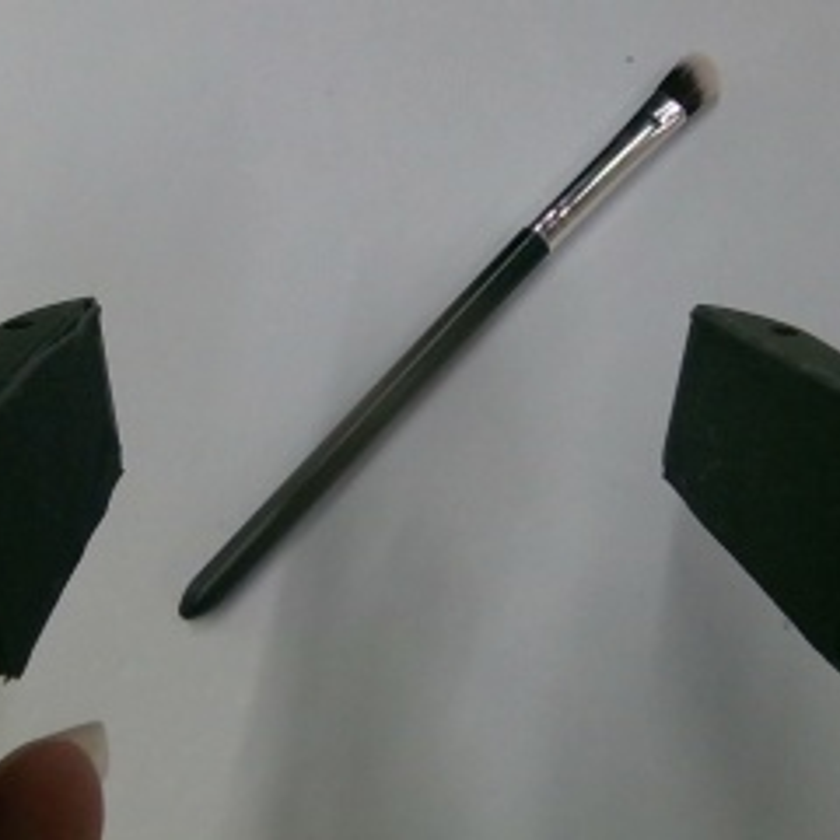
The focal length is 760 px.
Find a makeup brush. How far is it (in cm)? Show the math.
Pixel: (680, 96)
Opposite edges: (179, 609), (708, 68)
Size in pixels = √((708 - 179)² + (609 - 68)²) = 757 px
Real size ≈ 15.7 cm
Depth = focal length × real size / size in pixels = 760 × 15.7 / 757 = 15.8 cm
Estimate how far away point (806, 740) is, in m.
0.132
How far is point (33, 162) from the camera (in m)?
0.184
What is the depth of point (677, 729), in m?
0.135
